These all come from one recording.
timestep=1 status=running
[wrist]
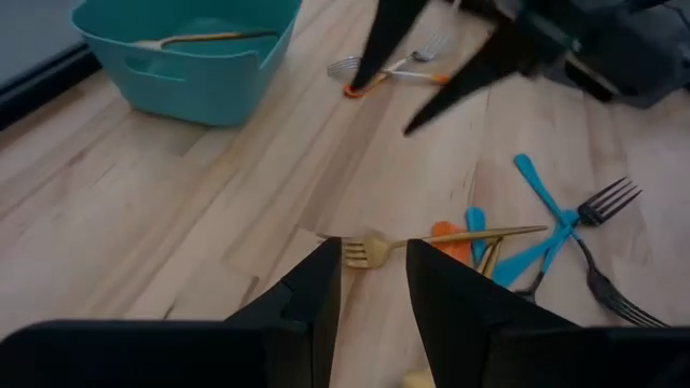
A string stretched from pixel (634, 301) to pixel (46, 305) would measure 0.43 m.
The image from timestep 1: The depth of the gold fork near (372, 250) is 0.27 m.
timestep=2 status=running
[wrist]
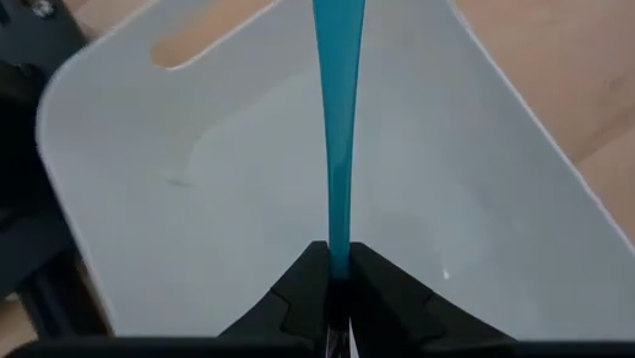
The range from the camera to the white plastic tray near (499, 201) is 0.17 m.
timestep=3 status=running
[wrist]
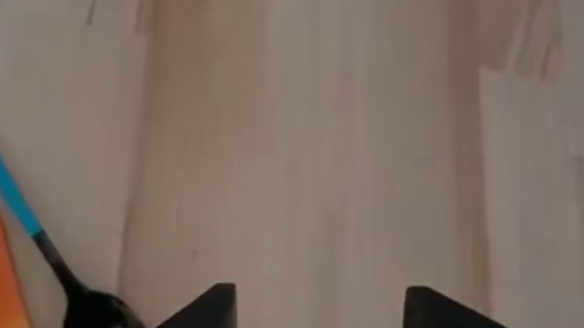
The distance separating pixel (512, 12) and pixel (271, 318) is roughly 0.18 m.
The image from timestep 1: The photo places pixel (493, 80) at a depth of 0.18 m.
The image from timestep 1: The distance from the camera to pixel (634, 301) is 0.30 m.
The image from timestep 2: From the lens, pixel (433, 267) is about 0.17 m away.
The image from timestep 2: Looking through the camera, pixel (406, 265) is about 0.17 m away.
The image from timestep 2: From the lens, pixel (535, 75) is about 0.18 m away.
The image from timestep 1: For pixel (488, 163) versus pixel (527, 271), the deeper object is pixel (488, 163).
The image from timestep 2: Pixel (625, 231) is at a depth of 0.16 m.
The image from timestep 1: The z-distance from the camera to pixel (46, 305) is 0.21 m.
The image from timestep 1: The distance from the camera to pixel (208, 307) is 0.22 m.
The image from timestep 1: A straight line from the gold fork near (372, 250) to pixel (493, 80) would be 0.15 m long.
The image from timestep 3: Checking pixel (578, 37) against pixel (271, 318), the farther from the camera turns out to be pixel (578, 37).
